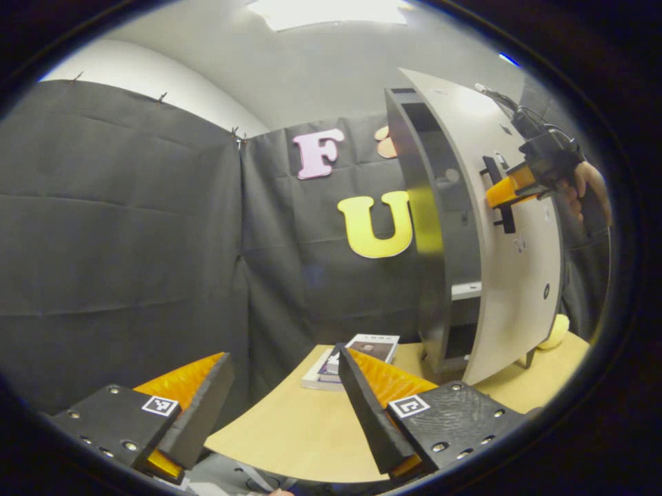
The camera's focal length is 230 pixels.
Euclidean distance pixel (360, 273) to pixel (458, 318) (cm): 51.7
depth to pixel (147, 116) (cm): 58.1
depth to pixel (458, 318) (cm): 70.0
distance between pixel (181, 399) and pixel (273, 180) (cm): 126.7
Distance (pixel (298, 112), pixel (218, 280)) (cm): 268.2
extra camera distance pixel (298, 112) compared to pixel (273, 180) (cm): 121.8
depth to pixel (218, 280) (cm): 91.5
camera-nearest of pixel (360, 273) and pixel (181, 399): pixel (181, 399)
